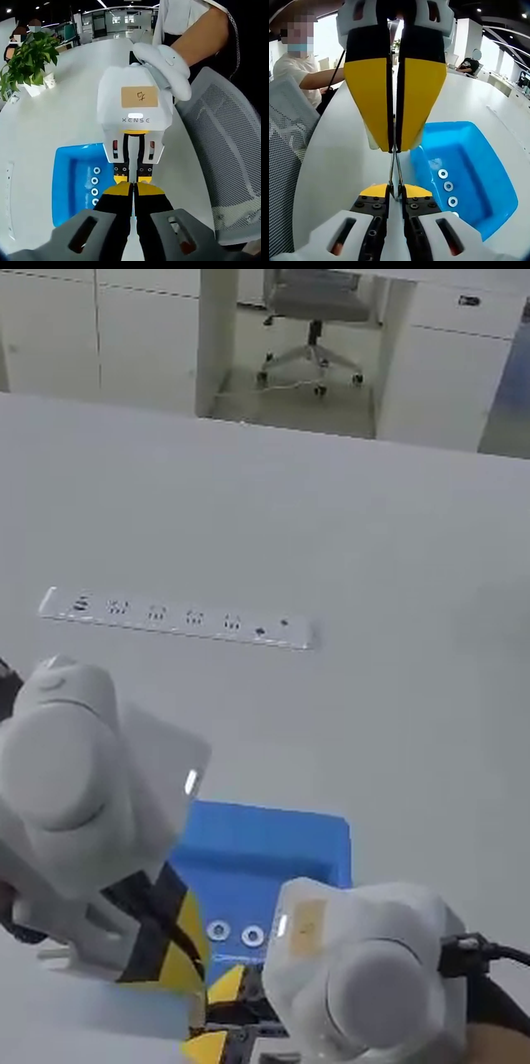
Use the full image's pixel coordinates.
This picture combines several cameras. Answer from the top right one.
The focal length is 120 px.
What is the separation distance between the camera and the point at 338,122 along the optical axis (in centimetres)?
23.2

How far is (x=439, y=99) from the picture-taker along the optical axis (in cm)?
34.1

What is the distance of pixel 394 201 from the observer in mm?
127

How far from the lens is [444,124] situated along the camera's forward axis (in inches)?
6.41

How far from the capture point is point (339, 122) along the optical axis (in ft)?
0.761

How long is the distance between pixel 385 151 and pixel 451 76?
750 mm

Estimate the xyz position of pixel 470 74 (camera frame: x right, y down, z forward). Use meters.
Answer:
(1.344, -1.070, 1.683)

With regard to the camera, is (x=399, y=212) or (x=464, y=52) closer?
(x=399, y=212)

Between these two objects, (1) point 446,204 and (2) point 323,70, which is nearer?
(1) point 446,204

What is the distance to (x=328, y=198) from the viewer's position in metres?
0.115

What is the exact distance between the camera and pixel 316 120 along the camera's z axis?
237 millimetres

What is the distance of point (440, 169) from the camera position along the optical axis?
0.158 metres

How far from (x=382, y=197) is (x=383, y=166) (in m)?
0.089

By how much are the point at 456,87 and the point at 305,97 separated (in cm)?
57.0

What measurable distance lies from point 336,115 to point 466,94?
0.480 m

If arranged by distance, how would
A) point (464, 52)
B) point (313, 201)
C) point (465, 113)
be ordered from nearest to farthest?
point (313, 201) < point (465, 113) < point (464, 52)

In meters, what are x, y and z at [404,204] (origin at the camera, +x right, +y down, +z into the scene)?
(0.004, 0.055, 0.073)

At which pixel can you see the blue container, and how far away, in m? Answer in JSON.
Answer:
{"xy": [488, 163], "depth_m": 0.132}
